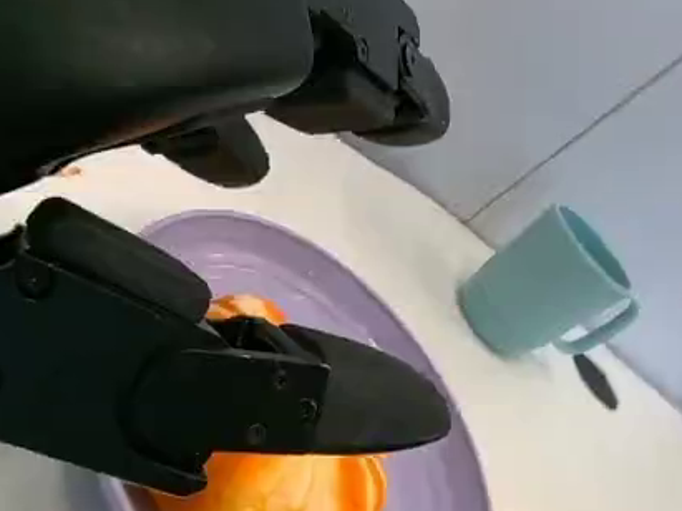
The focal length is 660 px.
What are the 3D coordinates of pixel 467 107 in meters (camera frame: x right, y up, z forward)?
(0.101, 0.120, 0.528)

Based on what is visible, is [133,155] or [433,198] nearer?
[133,155]

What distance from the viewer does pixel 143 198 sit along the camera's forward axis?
1.001 feet

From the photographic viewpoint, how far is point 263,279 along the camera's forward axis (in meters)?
0.318

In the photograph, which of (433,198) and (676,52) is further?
(433,198)

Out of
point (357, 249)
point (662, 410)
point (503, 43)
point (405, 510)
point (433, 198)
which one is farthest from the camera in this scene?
point (662, 410)

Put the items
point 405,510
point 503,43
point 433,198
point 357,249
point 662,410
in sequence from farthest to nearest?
point 662,410, point 433,198, point 503,43, point 357,249, point 405,510

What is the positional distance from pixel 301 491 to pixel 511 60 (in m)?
0.396

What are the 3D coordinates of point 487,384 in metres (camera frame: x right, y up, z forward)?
(0.097, -0.086, 0.440)

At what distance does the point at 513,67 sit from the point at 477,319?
0.642 ft

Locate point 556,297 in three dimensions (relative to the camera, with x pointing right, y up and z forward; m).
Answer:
(0.146, -0.029, 0.447)

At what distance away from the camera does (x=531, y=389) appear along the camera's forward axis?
0.487 metres

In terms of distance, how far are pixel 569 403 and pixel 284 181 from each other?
292 millimetres

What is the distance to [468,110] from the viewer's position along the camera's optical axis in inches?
20.85

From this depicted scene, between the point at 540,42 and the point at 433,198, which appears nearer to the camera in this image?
the point at 540,42

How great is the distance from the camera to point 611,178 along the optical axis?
0.555m

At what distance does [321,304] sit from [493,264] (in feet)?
0.625

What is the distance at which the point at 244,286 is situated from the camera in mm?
308

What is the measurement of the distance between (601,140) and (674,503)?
0.308 m

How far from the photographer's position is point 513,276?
1.519ft

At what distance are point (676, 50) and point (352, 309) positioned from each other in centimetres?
32.9

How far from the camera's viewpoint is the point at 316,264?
13.16 inches

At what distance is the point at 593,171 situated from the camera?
1.815 feet
